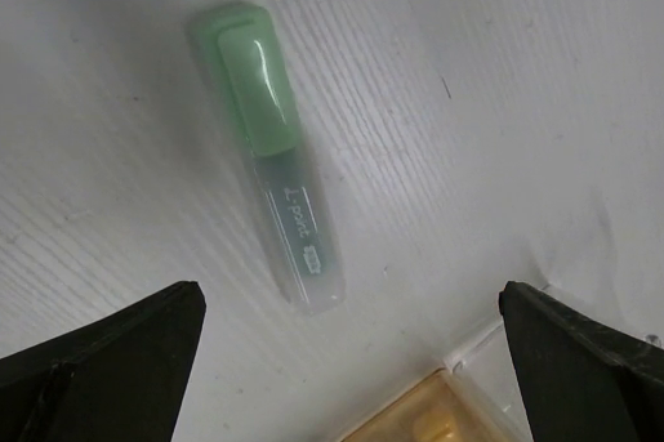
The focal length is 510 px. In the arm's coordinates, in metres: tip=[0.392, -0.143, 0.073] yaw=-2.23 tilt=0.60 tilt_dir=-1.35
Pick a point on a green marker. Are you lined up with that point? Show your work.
Green marker: pixel (236, 41)
Going straight down, the gripper lands at: (305, 229)
Gap right in the picture ≈ -0.018 m
Gap up in the picture ≈ 0.067 m
Picture right, in the arm's axes = (cos(yaw), sin(yaw)) = (cos(-2.23), sin(-2.23)) = (-0.612, -0.790)
Picture up, in the arm's axes = (-sin(yaw), cos(yaw)) = (0.790, -0.612)
Move = gap right · picture right + gap up · picture up = -0.018 · (-0.612, -0.790) + 0.067 · (0.790, -0.612) = (0.064, -0.027) m
New position = tip + move = (0.392, -0.143) + (0.064, -0.027) = (0.456, -0.170) m
Length of the move = √(0.064² + (-0.027)²) = 0.069 m
Lined up (within 0.02 m)? 0.069 ≥ 0.02, so no
